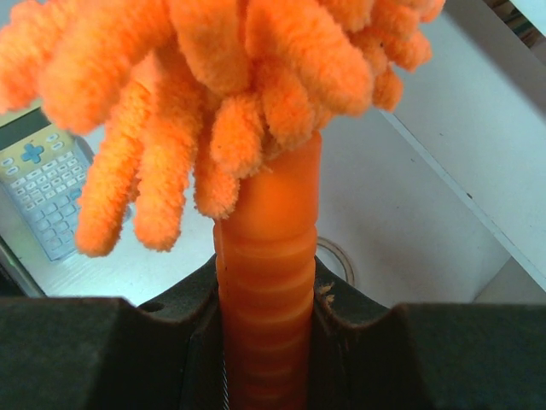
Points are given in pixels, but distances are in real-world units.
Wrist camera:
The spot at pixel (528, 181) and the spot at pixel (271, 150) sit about 11.6 inches from each other.
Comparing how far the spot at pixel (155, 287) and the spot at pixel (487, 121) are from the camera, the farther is the spot at pixel (155, 287).
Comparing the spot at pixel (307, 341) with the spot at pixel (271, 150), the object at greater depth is the spot at pixel (307, 341).
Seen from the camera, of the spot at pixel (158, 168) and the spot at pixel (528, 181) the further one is the spot at pixel (528, 181).
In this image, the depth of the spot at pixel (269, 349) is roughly 3.4 inches.
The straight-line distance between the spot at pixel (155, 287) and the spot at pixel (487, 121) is 13.2 inches.
